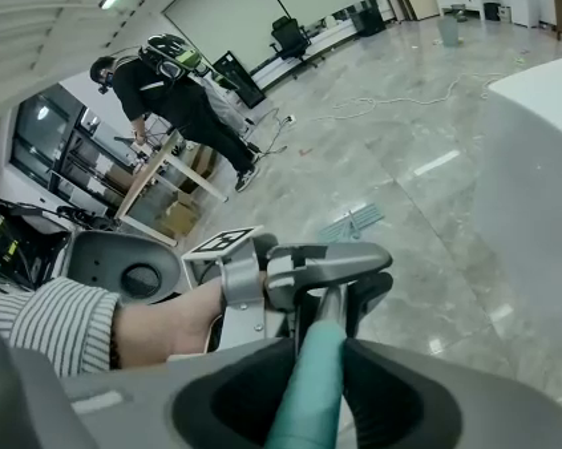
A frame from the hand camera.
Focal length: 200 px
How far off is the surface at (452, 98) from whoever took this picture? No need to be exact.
3 feet.
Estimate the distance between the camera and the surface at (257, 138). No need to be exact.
8 feet.
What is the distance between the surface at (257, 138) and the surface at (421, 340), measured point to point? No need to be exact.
8 feet.
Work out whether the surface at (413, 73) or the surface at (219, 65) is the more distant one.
The surface at (219, 65).
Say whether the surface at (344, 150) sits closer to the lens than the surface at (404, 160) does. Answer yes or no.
No.
